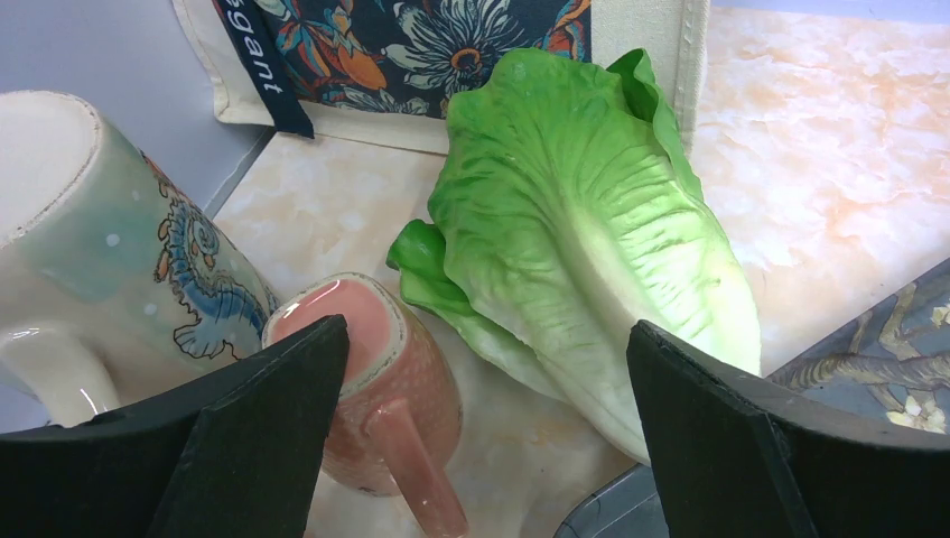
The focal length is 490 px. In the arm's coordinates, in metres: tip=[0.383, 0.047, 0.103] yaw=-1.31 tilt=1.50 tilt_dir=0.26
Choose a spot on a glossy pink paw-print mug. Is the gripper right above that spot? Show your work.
Glossy pink paw-print mug: pixel (397, 419)
Going straight down, the gripper lands at: (492, 426)
Error right in the picture ≈ -0.026 m
Error up in the picture ≈ -0.025 m
Picture right, in the arm's axes = (cos(yaw), sin(yaw)) = (cos(-1.31), sin(-1.31)) = (0.258, -0.966)
Picture up, in the arm's axes = (-sin(yaw), cos(yaw)) = (0.966, 0.258)
Move = error right × picture right + error up × picture up = -0.026 × (0.258, -0.966) + (-0.025) × (0.966, 0.258) = (-0.031, 0.019) m
Goal = tip + move = (0.383, 0.047) + (-0.031, 0.019) = (0.352, 0.066) m
Length of the move = √((-0.031)² + 0.019²) = 0.036 m
Lined up (within 0.02 m)? 0.036 ≥ 0.02, so no
